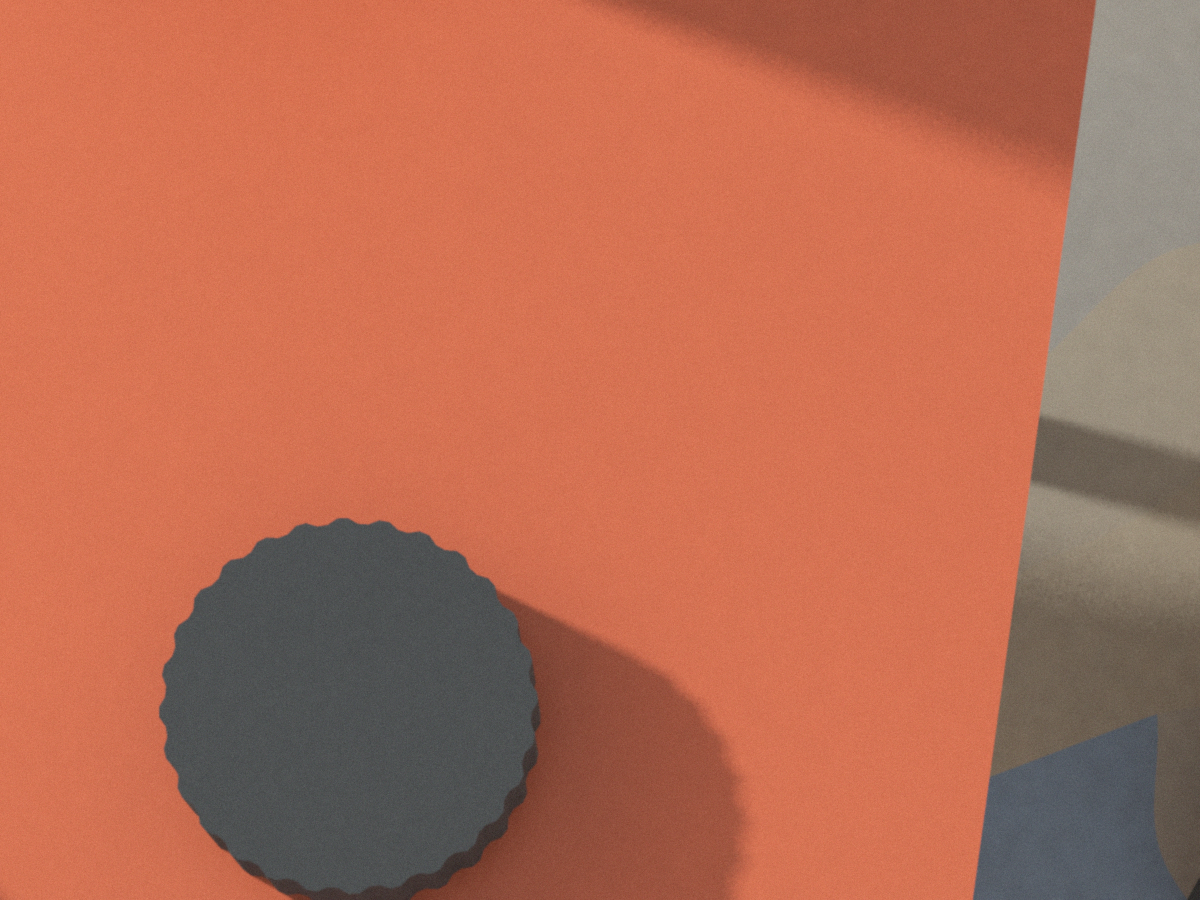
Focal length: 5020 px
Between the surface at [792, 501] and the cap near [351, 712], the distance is 5.4 cm.
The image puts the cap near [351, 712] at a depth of 50.5 cm.
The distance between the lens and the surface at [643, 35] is 53.4 cm.
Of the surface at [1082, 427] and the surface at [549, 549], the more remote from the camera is the surface at [1082, 427].
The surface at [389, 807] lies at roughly 50.3 cm from the camera.
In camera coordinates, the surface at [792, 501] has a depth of 52.5 cm.
